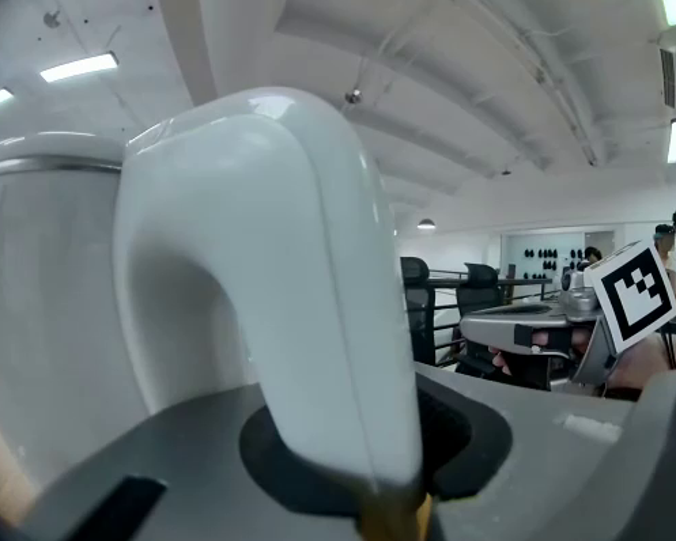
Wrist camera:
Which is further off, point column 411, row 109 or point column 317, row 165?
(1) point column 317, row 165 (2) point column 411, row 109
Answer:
2
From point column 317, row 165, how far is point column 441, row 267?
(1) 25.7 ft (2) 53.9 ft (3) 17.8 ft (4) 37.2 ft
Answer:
3
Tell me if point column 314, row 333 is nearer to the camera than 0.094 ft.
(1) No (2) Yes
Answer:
1
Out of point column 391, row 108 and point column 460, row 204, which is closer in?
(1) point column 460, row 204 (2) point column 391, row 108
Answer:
2
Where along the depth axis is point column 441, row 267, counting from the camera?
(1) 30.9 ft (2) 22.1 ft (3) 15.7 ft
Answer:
3
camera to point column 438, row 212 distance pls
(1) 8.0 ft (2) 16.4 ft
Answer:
2
